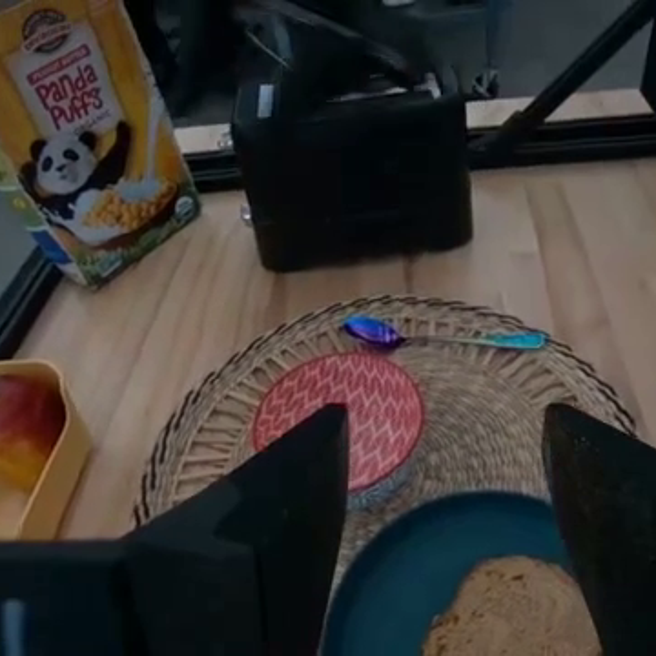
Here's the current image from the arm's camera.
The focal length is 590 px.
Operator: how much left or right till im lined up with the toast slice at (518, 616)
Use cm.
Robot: Right 5.7 cm.
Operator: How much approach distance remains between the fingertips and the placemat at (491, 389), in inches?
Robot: 13.6 in.
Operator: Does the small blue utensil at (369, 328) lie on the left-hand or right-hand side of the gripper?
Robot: Left.
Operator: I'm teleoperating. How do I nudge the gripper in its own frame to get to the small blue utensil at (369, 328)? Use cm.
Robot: Left 4.2 cm, down 12.0 cm, forward 40.0 cm.
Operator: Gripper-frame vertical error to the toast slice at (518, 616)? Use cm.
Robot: Down 22.0 cm.
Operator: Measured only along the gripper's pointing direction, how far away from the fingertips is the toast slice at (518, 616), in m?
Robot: 0.172 m.
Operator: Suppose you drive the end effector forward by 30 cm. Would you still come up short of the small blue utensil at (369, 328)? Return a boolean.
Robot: True
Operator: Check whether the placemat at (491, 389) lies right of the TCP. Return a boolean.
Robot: True
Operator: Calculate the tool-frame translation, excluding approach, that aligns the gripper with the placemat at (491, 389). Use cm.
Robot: Right 6.1 cm, down 15.4 cm.
